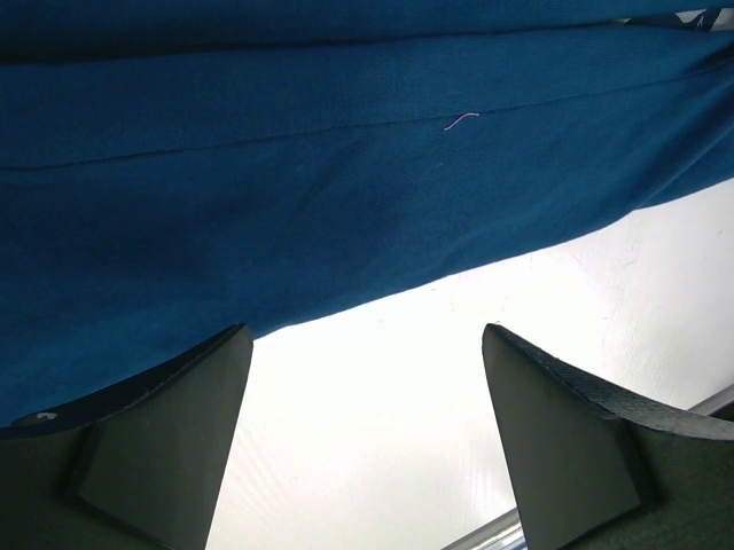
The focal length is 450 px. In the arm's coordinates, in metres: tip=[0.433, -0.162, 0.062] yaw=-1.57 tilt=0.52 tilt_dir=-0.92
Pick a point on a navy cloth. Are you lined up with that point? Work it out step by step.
Navy cloth: at (218, 165)
Spot straight below the gripper: (326, 278)
Offset right in the image: about -0.033 m
Offset up in the image: about 0.051 m
Image right, in the arm's axes = (cos(yaw), sin(yaw)) = (cos(-1.57), sin(-1.57)) = (0.001, -1.000)
Image up, in the arm's axes = (-sin(yaw), cos(yaw)) = (1.000, 0.001)
Move = offset right * image right + offset up * image up = -0.033 * (0.001, -1.000) + 0.051 * (1.000, 0.001) = (0.051, 0.033) m
Target = tip + move = (0.433, -0.162) + (0.051, 0.033) = (0.484, -0.129) m
Distance to move = sqrt(0.051^2 + 0.033^2) = 0.061 m
Lined up (within 0.02 m)? 0.061 >= 0.02, so no
